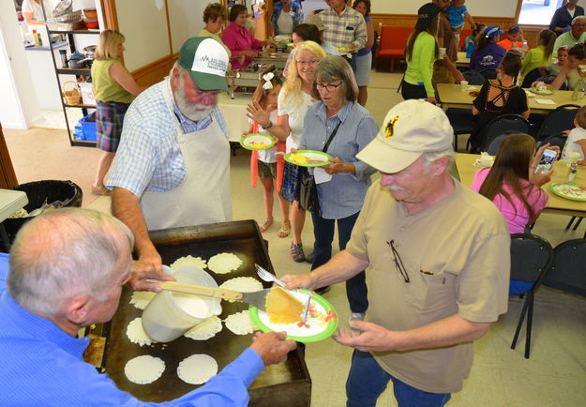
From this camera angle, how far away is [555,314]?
3.55 meters

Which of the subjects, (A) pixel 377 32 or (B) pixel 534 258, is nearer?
(B) pixel 534 258

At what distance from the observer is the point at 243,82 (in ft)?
17.6

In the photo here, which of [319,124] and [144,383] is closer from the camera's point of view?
[144,383]

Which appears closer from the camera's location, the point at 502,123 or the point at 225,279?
the point at 225,279

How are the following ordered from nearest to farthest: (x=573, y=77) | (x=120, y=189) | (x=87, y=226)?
1. (x=87, y=226)
2. (x=120, y=189)
3. (x=573, y=77)

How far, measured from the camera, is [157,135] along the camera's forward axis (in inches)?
80.7

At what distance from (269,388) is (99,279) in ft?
2.50

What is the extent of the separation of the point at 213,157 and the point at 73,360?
142 cm

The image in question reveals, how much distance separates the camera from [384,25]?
11.8 m

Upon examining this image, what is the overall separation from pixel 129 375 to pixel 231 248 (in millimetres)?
902

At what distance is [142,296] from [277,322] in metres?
0.72

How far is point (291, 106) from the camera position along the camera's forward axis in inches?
137

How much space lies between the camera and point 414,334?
1548 millimetres

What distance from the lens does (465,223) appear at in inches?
58.3

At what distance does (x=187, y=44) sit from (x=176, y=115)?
34cm

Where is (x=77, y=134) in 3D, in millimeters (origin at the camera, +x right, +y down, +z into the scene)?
(-3208, -1025, 6457)

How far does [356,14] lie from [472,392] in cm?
575

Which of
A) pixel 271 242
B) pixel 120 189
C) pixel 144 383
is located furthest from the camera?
pixel 271 242

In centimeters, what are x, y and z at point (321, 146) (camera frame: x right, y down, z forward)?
(20, -40, 306)

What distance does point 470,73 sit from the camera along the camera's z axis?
256 inches

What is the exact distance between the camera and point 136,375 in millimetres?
1678

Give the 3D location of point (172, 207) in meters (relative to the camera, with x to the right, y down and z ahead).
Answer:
(-0.64, 0.02, 2.33)
